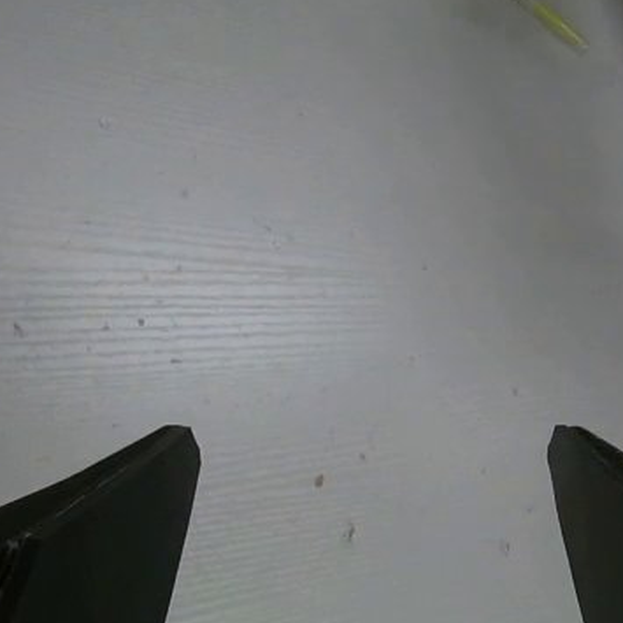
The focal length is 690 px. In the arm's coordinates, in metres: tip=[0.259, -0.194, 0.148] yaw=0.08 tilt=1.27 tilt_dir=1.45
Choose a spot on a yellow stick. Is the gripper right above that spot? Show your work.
Yellow stick: at (527, 2)
Going straight down, the gripper lands at: (182, 507)
Gap right in the image ≈ 0.195 m
Gap up in the image ≈ 0.348 m
Image right, in the arm's axes = (cos(yaw), sin(yaw)) = (cos(0.08), sin(0.08)) = (0.997, 0.080)
Image up, in the arm's axes = (-sin(yaw), cos(yaw)) = (-0.080, 0.997)
Move = gap right × image right + gap up × image up = 0.195 × (0.997, 0.080) + 0.348 × (-0.080, 0.997) = (0.167, 0.363) m
New position = tip + move = (0.259, -0.194) + (0.167, 0.363) = (0.426, 0.169) m
Length of the move = √(0.167² + 0.363²) = 0.400 m
Lined up (within 0.02 m)? 0.400 ≥ 0.02, so no
